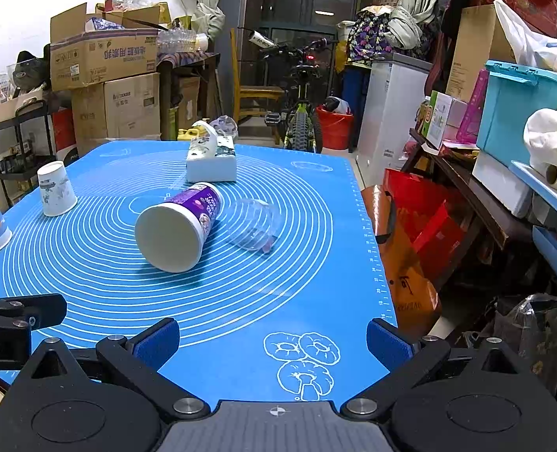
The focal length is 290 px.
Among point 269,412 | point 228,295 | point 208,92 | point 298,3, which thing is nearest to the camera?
point 269,412

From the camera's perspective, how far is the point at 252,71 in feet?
8.86

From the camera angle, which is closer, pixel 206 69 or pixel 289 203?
pixel 289 203

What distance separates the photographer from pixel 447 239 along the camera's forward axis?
77.7 cm

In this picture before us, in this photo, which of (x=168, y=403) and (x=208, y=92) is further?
(x=208, y=92)

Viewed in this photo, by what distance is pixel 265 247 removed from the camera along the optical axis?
0.37m

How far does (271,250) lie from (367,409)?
1.036ft

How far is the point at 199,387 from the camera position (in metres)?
0.20

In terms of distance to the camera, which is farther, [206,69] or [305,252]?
[206,69]

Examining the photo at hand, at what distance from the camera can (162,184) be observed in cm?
50.5

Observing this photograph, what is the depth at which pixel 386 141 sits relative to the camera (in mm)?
1488

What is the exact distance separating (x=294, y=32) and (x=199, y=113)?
1.66 m

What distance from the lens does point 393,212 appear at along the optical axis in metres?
0.74

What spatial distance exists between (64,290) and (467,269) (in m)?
0.87

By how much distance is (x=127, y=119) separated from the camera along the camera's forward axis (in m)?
1.13

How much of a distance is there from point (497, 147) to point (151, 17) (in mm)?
1514

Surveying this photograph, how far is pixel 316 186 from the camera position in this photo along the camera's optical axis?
21.57 inches

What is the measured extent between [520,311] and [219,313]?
466mm

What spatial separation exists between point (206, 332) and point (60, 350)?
0.642 ft

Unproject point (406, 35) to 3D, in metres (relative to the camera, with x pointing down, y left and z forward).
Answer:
(-1.274, -0.827, 1.495)

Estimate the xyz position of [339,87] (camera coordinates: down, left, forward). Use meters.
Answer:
(-1.238, -0.530, 2.368)

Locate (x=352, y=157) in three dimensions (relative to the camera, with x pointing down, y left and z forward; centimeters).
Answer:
(-54.2, -57.3, 219.5)

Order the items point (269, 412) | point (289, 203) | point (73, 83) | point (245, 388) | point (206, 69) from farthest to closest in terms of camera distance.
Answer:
point (206, 69), point (73, 83), point (289, 203), point (245, 388), point (269, 412)
